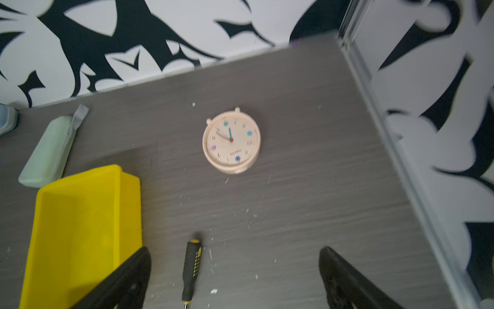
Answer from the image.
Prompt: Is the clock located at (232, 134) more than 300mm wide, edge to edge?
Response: No

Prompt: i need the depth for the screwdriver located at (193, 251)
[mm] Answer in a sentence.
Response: From the lens, the screwdriver located at (193, 251) is about 313mm away.

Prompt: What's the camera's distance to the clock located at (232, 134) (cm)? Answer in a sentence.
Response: Seen from the camera, the clock located at (232, 134) lies at a depth of 36.7cm.

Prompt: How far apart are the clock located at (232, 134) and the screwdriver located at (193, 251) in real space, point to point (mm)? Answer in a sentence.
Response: Measured point to point, the clock located at (232, 134) and the screwdriver located at (193, 251) are 222mm apart.

